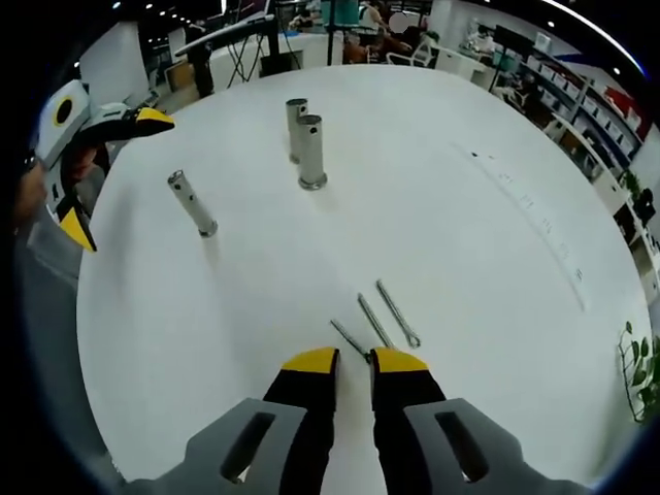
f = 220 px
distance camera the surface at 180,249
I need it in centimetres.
Somewhere near 15.5 centimeters.
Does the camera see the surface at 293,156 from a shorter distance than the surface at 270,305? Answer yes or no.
no
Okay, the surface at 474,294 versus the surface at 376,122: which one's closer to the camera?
The surface at 474,294 is nearer.
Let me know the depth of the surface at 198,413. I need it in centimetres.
9.5 centimeters or so.
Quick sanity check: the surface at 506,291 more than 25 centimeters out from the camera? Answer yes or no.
no
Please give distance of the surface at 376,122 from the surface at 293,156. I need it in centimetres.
I'd say 14.1 centimeters.
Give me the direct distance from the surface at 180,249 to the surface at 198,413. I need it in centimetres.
They're about 13.7 centimeters apart.
